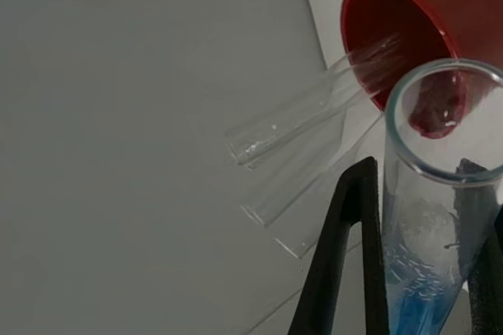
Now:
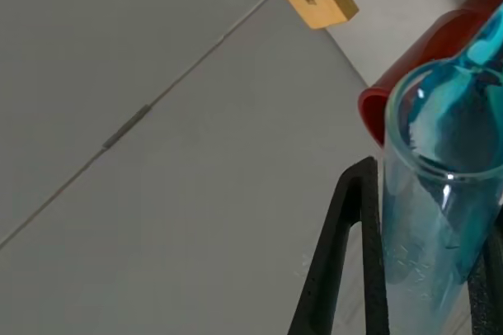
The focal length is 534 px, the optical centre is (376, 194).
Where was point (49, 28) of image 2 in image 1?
out of view
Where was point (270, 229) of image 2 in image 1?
[157, 116]
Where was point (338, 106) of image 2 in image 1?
[272, 7]
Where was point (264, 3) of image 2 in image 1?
out of view
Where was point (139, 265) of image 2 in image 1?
out of view
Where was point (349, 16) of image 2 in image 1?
out of view
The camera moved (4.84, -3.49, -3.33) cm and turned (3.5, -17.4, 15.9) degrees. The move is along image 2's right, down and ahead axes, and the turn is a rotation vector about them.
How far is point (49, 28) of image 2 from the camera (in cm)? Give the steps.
Match in image 1: out of view, so can't triangulate
Depth by eye ≈ 35.6 cm
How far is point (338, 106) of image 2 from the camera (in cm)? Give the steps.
Match in image 1: (272, 7)
Lens distortion: small
Without the rotation = (272, 7) rotated by (-3.5, 17.4, -15.9) degrees = (393, 59)
Disparity in x = 393 - 338 = 55 px
Pixels from centre = 393 - 376 = 17 px
Depth = (focal length * move right - pixels from centre * move ahead) / disparity = (534 * 4.84 - 17 * (-3.33)) / 55 = (2584.56 - (-56.61)) / 55 = 2641.17 / 55 = 48.0 cm
